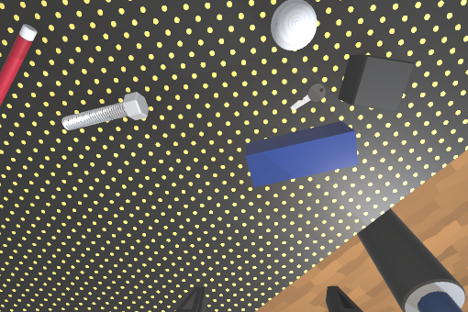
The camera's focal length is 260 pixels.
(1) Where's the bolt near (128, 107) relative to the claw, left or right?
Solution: left
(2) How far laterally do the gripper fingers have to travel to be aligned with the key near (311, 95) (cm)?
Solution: right: 5.9
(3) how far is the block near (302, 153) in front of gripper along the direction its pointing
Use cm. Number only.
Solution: 16.2
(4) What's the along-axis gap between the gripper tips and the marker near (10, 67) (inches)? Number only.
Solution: 7.7
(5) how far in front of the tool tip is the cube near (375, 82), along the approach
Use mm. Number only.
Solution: 160
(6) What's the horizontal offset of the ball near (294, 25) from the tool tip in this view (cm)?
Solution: right: 2.9
